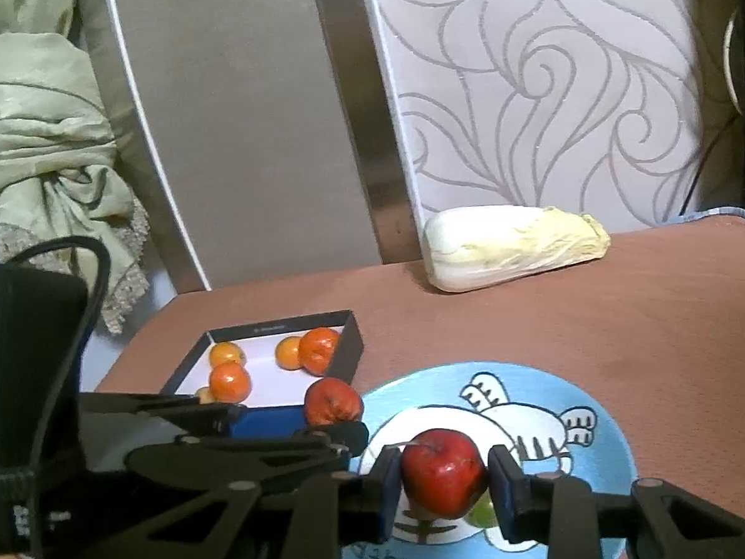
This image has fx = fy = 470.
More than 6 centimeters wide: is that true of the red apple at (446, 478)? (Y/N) N
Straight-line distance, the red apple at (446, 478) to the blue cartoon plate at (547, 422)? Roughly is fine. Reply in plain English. It comes to 19 centimeters.
